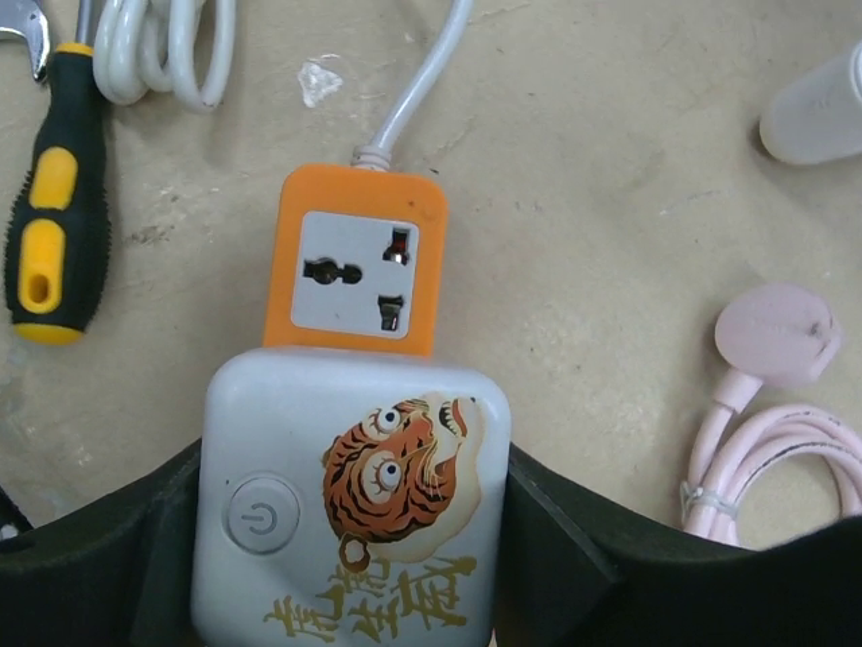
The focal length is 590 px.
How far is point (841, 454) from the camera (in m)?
0.214
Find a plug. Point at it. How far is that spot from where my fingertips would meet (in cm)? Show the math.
Where the fingertips would meet: pixel (351, 435), depth ≈ 14.8 cm
Plug: pixel (361, 221), depth ≈ 13.8 cm
Forward = object depth − fingertip depth = 13.8 − 14.8 = -1.0 cm
Right of the fingertips ≈ 0.3 cm
Down from the fingertips ≈ -5.2 cm
Total distance = √(forward² + right² + down²) = √((-1.0)² + 0.3² + (-5.2)²) = 5.3 cm
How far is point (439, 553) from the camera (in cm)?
9.9
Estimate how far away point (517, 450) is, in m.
0.119
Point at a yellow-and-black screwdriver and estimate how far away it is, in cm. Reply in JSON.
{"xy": [55, 259], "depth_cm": 17.9}
